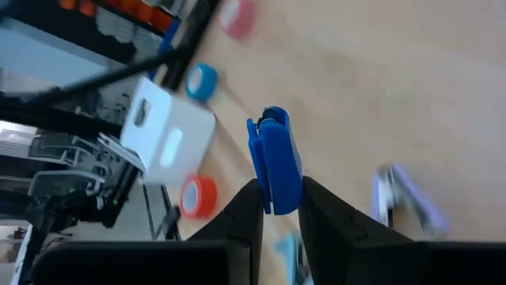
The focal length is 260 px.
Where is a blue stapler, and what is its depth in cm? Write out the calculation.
Position in the image: (275, 163)
Opposite edges: (254, 166), (298, 155)
Size in the image = √((298 - 254)² + (166 - 155)²) = 45 px
True size ≈ 1.6 cm
Depth = focal length · true size / size in the image = 260 · 1.6 / 45 = 9.2 cm
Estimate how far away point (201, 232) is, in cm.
6.2
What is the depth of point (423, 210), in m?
0.157
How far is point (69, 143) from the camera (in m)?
3.560
